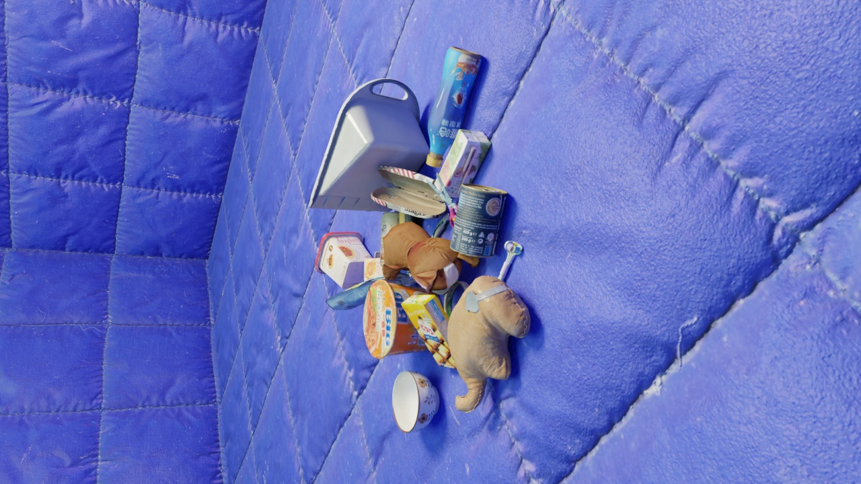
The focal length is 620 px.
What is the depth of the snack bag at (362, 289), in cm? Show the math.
Edges: (328, 305), (412, 277)
Physical size ≈ 18.4 cm
Size in pixels = √((412 - 328)² + (305 - 277)²) = 89 px
Distance = focal length × physical size / size in pixels = 620 × 18.4 / 89 = 128.2 cm
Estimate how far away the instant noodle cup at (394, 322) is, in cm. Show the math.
Edges: (381, 278), (381, 359)
Physical size ≈ 15.5 cm
Size in pixels = 359 - 278 = 81 px
Distance = focal length × physical size / size in pixels = 620 × 15.5 / 81 = 118.6 cm
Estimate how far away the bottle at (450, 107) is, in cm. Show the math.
Edges: (466, 50), (431, 166)
Physical size ≈ 22.5 cm
Size in pixels = √((466 - 431)² + (166 - 50)²) = 121 px
Distance = focal length × physical size / size in pixels = 620 × 22.5 / 121 = 115.3 cm
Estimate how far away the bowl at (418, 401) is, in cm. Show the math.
Edges: (409, 371), (409, 432)
Physical size ≈ 11.7 cm
Size in pixels = 432 - 371 = 61 px
Distance = focal length × physical size / size in pixels = 620 × 11.7 / 61 = 118.9 cm
